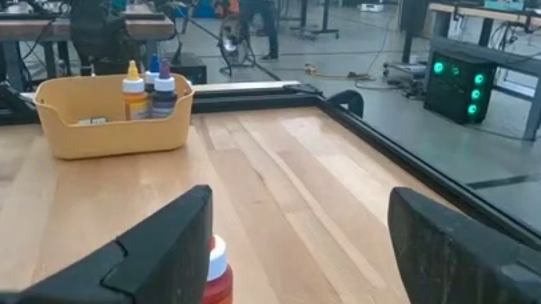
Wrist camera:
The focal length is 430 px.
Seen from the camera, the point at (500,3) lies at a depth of 309 centimetres.
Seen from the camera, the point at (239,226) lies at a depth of 44 centimetres.
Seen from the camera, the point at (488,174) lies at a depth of 263 centimetres.
